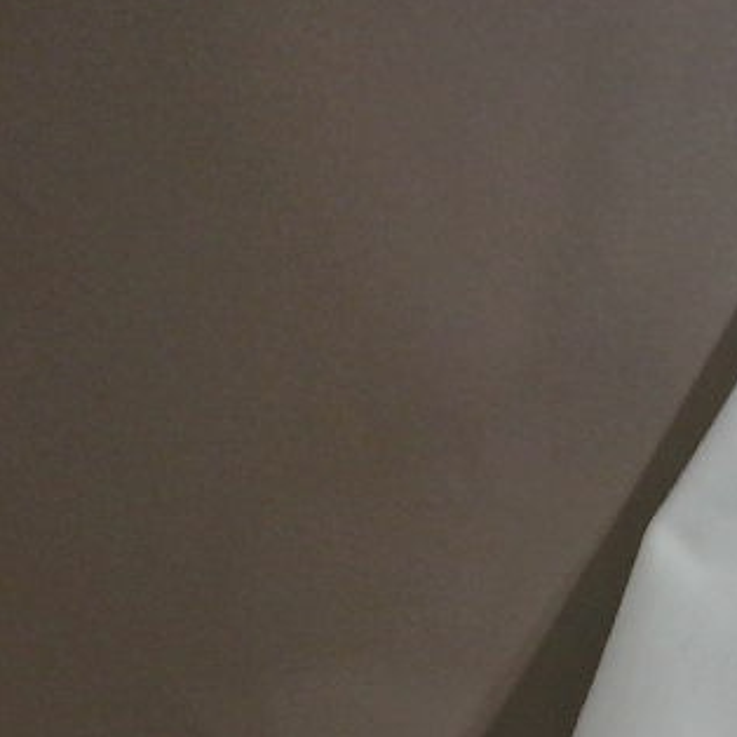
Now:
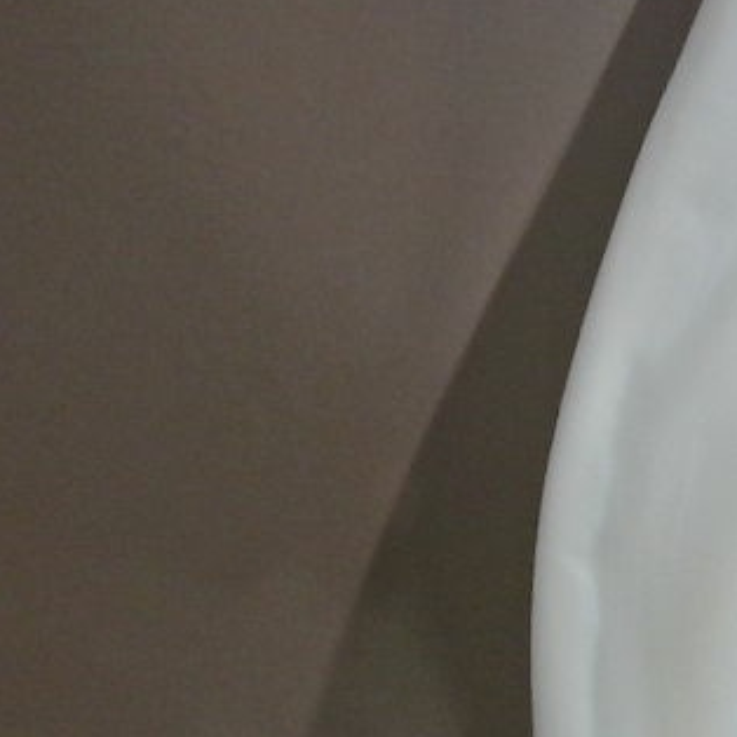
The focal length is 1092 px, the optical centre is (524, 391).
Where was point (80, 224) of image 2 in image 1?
[290, 284]
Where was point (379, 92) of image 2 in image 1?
[602, 162]
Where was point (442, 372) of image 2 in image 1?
[647, 459]
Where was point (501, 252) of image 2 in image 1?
[716, 336]
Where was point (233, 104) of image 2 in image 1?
[453, 167]
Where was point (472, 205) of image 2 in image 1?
[690, 285]
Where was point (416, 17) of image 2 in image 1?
[646, 85]
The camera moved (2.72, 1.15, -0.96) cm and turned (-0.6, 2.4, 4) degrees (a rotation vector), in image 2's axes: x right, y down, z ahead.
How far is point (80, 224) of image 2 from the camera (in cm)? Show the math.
In image 1: (290, 284)
Lens distortion: small
Without the rotation = (290, 284) rotated by (0.6, -2.4, -4) degrees = (234, 290)
Parallax in x = 234 - 80 = 154 px
Pixels from centre = 234 - 524 = -290 px
Depth = (focal length * move right - pixels from centre * move ahead) / parallax = (1092 * 2.72 - (-290) * (-0.96)) / 154 = (2970.24 - 278.4) / 154 = 2691.84 / 154 = 17.5 cm
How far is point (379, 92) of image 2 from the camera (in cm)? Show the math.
In image 1: (602, 162)
Lens distortion: small
Without the rotation = (602, 162) rotated by (0.6, -2.4, -4) degrees = (540, 147)
Parallax in x = 540 - 379 = 161 px
Pixels from centre = 540 - 524 = 16 px
Depth = (focal length * move right - pixels from centre * move ahead) / parallax = (1092 * 2.72 - 16 * (-0.96)) / 161 = (2970.24 - (-15.36)) / 161 = 2985.6 / 161 = 18.5 cm
